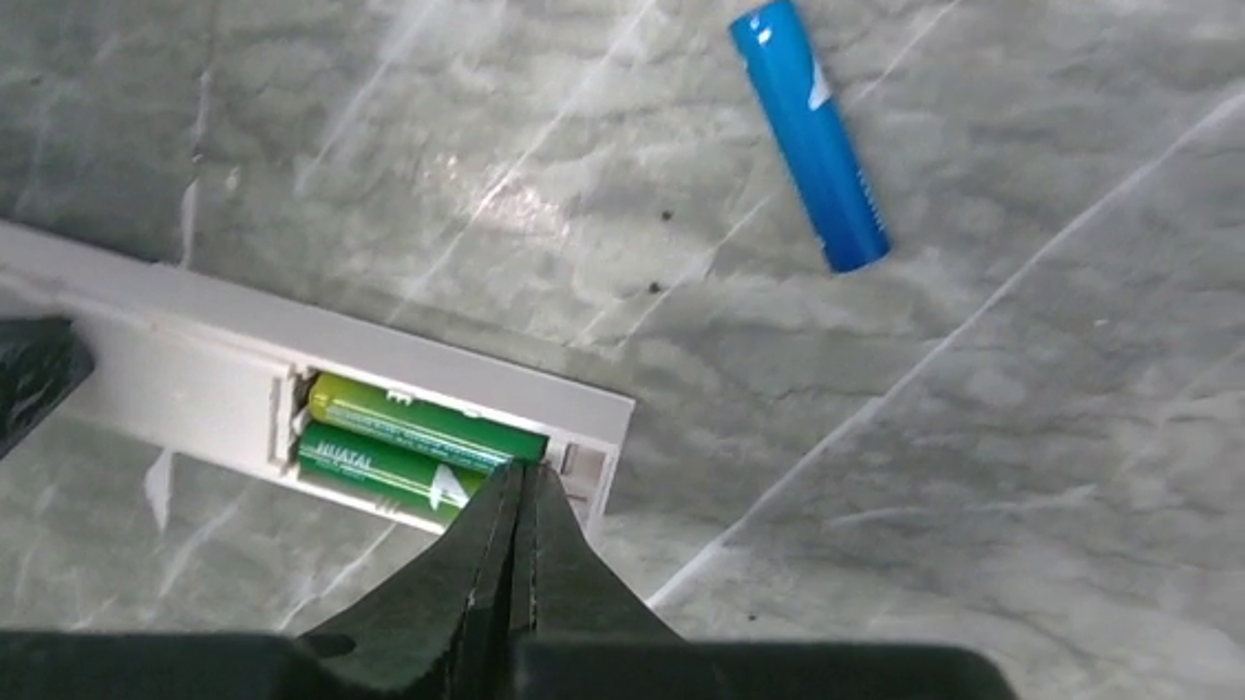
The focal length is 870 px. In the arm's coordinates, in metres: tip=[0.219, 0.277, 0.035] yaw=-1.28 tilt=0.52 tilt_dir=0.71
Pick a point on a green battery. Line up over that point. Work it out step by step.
Green battery: pixel (447, 436)
Going straight down, the gripper lands at: (540, 454)
Error right in the image ≈ -0.017 m
Error up in the image ≈ 0.004 m
Image right, in the arm's axes = (cos(yaw), sin(yaw)) = (cos(-1.28), sin(-1.28)) = (0.287, -0.958)
Image up, in the arm's axes = (-sin(yaw), cos(yaw)) = (0.958, 0.287)
Move = error right · image right + error up · image up = -0.017 · (0.287, -0.958) + 0.004 · (0.958, 0.287) = (-0.001, 0.017) m
New position = tip + move = (0.219, 0.277) + (-0.001, 0.017) = (0.218, 0.294) m
Length of the move = √((-0.001)² + 0.017²) = 0.017 m
Lined up before moving (within 0.02 m)? 0.017 < 0.02, so yes
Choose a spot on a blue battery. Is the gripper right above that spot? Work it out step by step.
Blue battery: pixel (771, 38)
Going straight down, the gripper lands at: (540, 454)
Error right in the image ≈ 0.035 m
Error up in the image ≈ 0.072 m
Image right, in the arm's axes = (cos(yaw), sin(yaw)) = (cos(-1.28), sin(-1.28)) = (0.287, -0.958)
Image up, in the arm's axes = (-sin(yaw), cos(yaw)) = (0.958, 0.287)
Move = error right · image right + error up · image up = 0.035 · (0.287, -0.958) + 0.072 · (0.958, 0.287) = (0.079, -0.013) m
New position = tip + move = (0.219, 0.277) + (0.079, -0.013) = (0.298, 0.264) m
Length of the move = √(0.079² + (-0.013)²) = 0.080 m
Lined up (within 0.02 m)? 0.080 ≥ 0.02, so no
